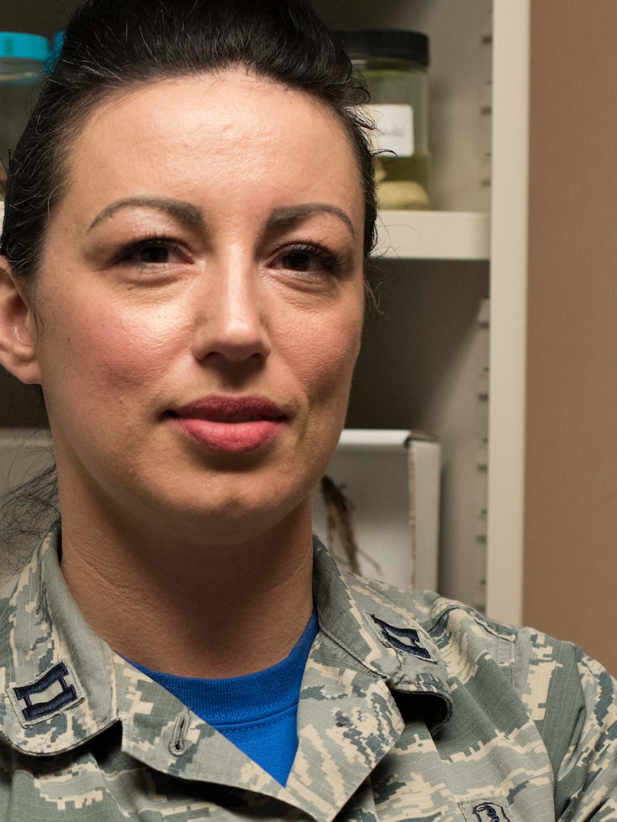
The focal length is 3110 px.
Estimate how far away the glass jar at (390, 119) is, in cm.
145.4
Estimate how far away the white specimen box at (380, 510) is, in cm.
151.1
